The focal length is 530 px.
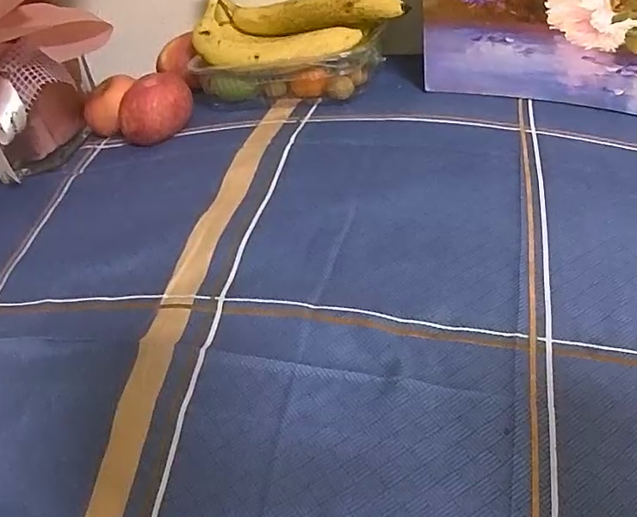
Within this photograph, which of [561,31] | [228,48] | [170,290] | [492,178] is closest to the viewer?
[170,290]

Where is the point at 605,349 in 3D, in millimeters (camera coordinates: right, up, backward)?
(162, -44, -265)

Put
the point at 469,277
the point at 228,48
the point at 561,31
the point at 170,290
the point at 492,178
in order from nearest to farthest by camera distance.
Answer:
the point at 469,277 < the point at 170,290 < the point at 492,178 < the point at 561,31 < the point at 228,48

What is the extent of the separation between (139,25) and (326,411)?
1.763 ft

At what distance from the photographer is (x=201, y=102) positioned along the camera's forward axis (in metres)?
0.562

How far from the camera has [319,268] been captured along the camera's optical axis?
341 mm

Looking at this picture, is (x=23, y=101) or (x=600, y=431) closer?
(x=600, y=431)

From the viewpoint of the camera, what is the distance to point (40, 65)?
0.444 meters

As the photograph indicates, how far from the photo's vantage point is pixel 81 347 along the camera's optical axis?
0.335m

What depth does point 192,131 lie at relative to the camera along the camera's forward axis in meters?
0.520

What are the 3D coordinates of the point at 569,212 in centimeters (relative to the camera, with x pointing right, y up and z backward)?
(17.3, 4.1, -34.5)

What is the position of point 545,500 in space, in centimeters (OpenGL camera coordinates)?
(10.6, -10.9, -21.1)

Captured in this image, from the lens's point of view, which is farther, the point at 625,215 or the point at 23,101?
the point at 23,101

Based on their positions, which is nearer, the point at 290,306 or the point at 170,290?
the point at 290,306

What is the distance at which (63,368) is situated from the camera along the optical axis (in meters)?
0.326

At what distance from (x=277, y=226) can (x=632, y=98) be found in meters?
0.357

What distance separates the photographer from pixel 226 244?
14.76 inches

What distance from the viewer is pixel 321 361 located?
0.289 m

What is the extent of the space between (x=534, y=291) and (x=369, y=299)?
10.0 cm

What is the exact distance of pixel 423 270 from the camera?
1.070 ft

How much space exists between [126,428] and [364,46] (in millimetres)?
388

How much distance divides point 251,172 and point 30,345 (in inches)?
8.58

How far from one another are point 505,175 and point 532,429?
21.2cm
